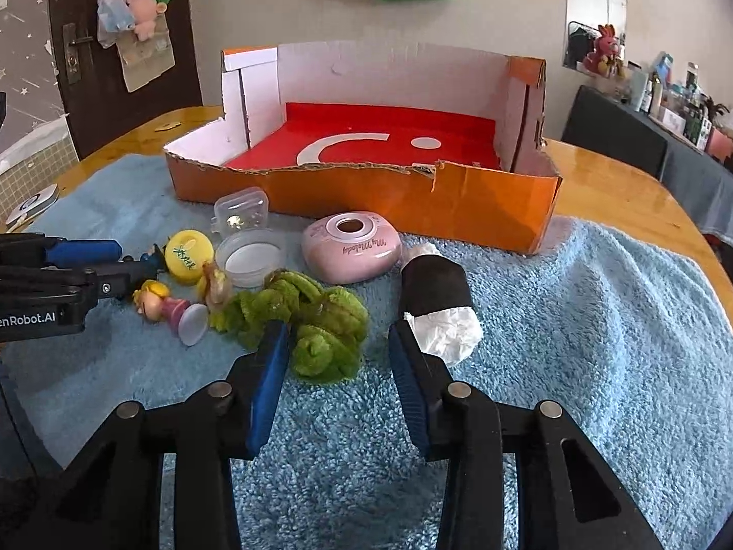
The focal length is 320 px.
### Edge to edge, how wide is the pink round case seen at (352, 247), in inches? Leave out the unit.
1.9

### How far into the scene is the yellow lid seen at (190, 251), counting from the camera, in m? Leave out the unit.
0.163

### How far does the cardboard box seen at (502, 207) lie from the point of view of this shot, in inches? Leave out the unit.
5.9

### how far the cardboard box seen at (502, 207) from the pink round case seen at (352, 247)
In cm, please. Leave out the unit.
8.3

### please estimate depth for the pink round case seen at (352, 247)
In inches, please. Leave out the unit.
5.9

